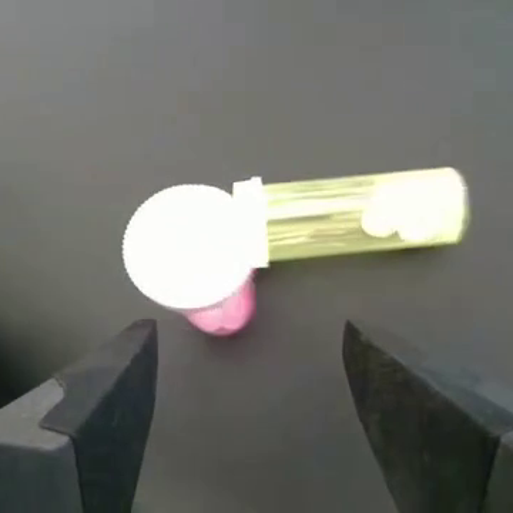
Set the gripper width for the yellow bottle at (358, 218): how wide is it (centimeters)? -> Just about 2.3 cm.
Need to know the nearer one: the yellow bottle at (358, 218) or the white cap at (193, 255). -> The white cap is closer to the camera.
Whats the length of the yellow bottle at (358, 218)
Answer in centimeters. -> Somewhere around 5.8 cm.
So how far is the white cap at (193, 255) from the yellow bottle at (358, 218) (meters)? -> Around 0.066 m, point to point.
